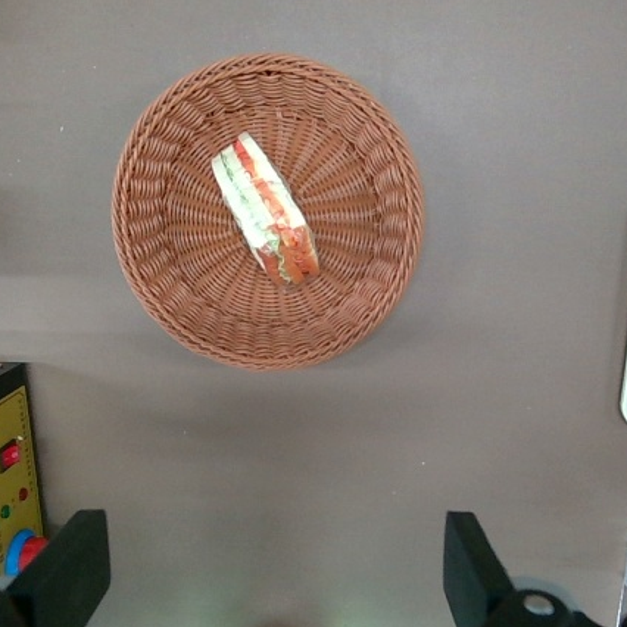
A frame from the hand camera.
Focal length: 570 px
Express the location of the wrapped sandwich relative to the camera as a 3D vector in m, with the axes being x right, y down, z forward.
[-0.050, -0.109, 0.483]
